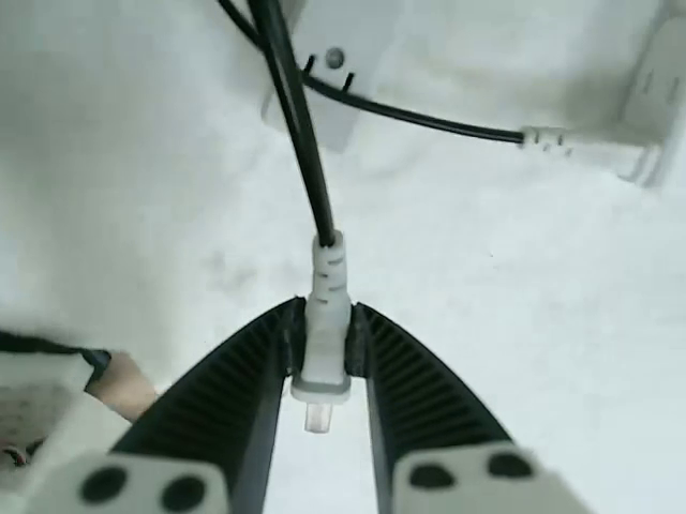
the spot at (457, 255) depth value: 184 mm.
distance to the spot at (547, 263) minus distance to the spot at (318, 351): 59 mm.
depth of the spot at (599, 225): 178 mm.
sensor-to-spot at (489, 170) distance: 168 mm.
range to the spot at (177, 176): 170 mm.
line length the spot at (318, 351) to the spot at (547, 263): 105 mm.
